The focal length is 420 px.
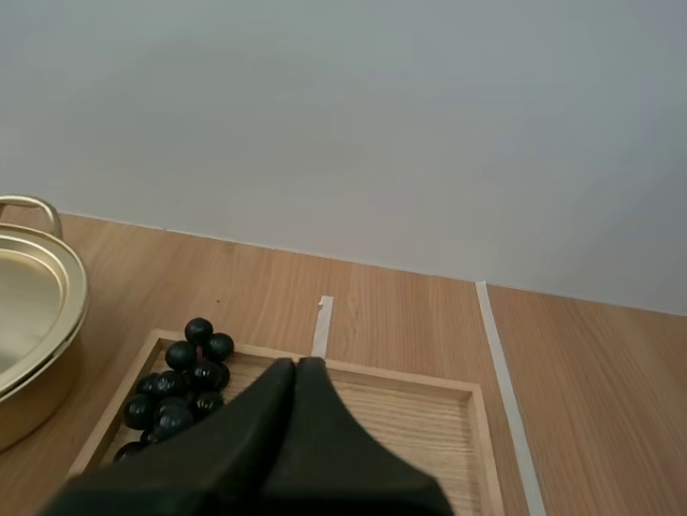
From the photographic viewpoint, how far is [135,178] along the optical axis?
41.1 cm

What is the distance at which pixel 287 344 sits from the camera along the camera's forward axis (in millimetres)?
358

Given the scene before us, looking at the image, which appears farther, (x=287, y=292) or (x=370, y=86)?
(x=287, y=292)

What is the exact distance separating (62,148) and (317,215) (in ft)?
0.829

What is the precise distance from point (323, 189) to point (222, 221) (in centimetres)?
11.6

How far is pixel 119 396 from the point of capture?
275 mm

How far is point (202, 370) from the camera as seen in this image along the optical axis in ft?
0.907

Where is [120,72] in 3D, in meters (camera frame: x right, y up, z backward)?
(-0.189, 0.159, -0.345)

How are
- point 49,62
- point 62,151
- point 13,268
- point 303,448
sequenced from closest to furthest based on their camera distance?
point 303,448, point 13,268, point 49,62, point 62,151

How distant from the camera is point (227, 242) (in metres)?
0.447

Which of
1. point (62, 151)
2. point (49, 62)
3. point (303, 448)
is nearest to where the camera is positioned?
point (303, 448)

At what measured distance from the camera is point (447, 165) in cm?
37.5

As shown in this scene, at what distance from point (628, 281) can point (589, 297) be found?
4.1 centimetres

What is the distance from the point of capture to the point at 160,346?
32.0 centimetres

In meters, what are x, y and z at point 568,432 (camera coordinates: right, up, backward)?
(0.178, -0.137, -0.330)

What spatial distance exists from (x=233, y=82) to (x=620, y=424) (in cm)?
42.9

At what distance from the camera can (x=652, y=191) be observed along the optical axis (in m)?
0.376

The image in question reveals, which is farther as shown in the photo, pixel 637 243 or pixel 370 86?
pixel 637 243

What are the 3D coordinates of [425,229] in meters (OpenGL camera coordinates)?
(0.080, 0.033, -0.421)

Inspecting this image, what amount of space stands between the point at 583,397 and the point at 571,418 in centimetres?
2.9

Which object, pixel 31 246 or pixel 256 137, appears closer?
pixel 31 246

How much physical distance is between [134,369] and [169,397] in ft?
0.181

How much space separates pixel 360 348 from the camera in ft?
1.197
